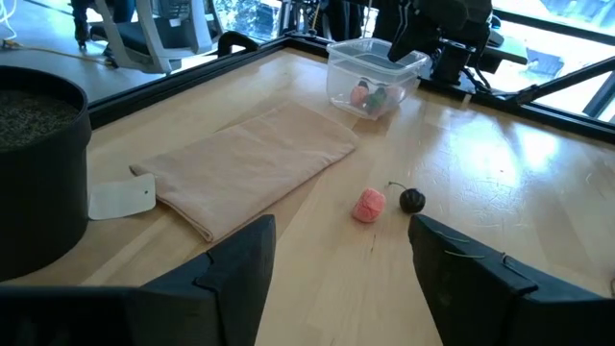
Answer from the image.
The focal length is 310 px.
How much extra depth does the spot at pixel [587, 22] have over the spot at pixel [460, 72]?
It's 199.3 cm farther away.

